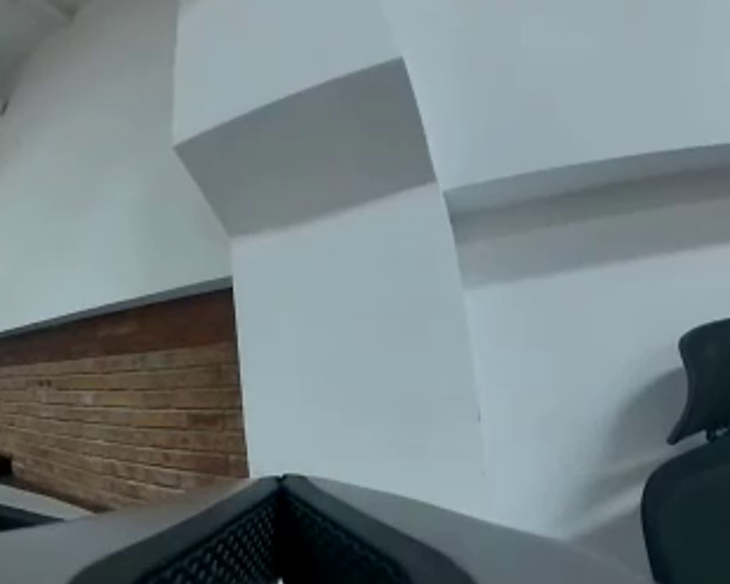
For this image, determine the depth of the surface at (137, 57).

96.6 cm.

How far is the surface at (224, 142) from where the picture was taken?

54.5 cm.

Tell me the distance between the camera and the surface at (441, 151).

62.0 cm.

How far away does the surface at (604, 406) sit from the point where this was shot?

65.0 cm.

Can you tell how much farther the camera is from the surface at (83, 297) than from the surface at (304, 104)?

34.6 cm.

At what distance from the camera does the surface at (177, 538) appear?

6.0 cm.

What is the distance between the surface at (304, 104) and the surface at (137, 57), measured point to point?

99.5 cm.

